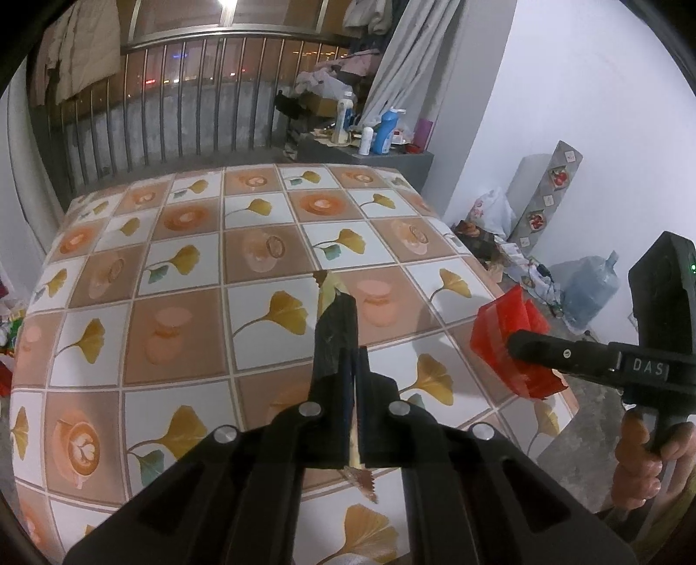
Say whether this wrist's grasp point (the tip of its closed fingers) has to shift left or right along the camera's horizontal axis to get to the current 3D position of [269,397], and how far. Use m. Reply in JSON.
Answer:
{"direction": "left", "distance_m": 0.058}

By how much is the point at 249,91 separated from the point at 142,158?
101.0 cm

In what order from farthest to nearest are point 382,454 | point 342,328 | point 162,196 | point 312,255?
1. point 162,196
2. point 312,255
3. point 342,328
4. point 382,454

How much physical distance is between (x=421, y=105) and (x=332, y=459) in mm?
1656

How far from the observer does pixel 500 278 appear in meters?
1.213

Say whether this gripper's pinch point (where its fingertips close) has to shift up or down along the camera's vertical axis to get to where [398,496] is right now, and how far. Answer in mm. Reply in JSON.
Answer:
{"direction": "down", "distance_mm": 107}

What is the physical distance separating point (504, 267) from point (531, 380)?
4.345ft

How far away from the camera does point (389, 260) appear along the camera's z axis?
325 millimetres

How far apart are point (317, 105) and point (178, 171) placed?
3.592 feet

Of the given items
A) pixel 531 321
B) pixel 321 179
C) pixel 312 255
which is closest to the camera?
pixel 531 321

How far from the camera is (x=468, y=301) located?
0.301 metres

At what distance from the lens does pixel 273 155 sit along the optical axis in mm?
1866

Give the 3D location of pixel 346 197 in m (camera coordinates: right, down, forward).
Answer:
(-0.001, -0.158, 0.425)

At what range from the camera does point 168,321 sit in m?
0.205

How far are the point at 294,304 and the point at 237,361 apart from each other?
0.078 m

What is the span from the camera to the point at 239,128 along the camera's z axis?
1763 millimetres

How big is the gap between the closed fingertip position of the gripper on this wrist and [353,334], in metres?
0.015

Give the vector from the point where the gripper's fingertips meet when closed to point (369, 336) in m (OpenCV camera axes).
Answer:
(0.020, 0.004, 0.110)

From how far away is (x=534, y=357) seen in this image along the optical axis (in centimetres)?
14.3

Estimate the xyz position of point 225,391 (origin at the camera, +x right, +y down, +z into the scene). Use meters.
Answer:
(-0.091, 0.074, 0.177)

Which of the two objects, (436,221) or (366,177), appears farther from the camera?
(366,177)

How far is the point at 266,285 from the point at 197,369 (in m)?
0.109

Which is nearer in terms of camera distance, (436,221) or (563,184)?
(436,221)

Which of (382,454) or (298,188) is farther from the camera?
(298,188)

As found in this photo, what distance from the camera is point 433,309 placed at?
0.918 ft

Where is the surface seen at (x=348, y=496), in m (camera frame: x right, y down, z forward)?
(0.001, 0.136, 0.141)

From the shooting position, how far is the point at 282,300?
251 millimetres
